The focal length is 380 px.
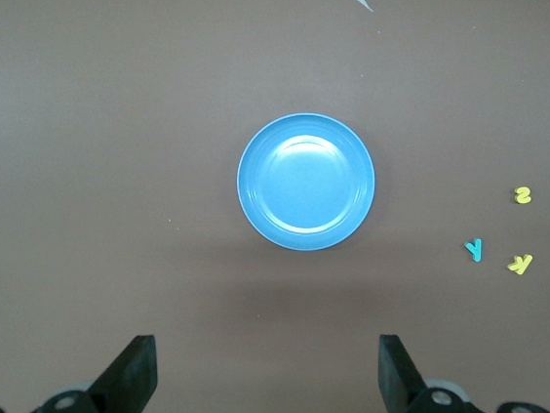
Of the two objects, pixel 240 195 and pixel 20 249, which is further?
pixel 20 249

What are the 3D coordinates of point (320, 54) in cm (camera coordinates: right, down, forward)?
(6.6, -22.2, 54.3)

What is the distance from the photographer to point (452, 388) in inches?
22.83

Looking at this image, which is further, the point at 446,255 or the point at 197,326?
the point at 197,326

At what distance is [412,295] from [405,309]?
0.083ft

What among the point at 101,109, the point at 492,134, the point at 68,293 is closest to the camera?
the point at 492,134

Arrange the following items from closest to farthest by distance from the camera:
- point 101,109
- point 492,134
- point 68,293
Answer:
point 492,134 → point 101,109 → point 68,293

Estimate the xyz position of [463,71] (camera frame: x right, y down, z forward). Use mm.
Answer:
(274, -195, 530)

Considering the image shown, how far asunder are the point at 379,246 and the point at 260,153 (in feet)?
0.743

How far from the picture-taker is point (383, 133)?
0.549 metres

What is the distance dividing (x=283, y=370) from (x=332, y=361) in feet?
0.258

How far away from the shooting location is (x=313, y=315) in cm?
58.8

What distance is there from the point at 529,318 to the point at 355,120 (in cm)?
40.5

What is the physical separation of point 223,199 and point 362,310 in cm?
27.3

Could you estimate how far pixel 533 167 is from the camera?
53.7 cm

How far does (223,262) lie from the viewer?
590 millimetres

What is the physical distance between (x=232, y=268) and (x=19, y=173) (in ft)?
1.189

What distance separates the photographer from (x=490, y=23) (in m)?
0.520

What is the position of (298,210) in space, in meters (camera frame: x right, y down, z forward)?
(0.036, 0.006, 0.563)

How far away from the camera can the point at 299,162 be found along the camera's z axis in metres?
0.556

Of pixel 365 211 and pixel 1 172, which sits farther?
pixel 1 172

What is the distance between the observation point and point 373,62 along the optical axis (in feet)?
1.768

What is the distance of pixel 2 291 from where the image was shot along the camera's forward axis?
2.045 feet
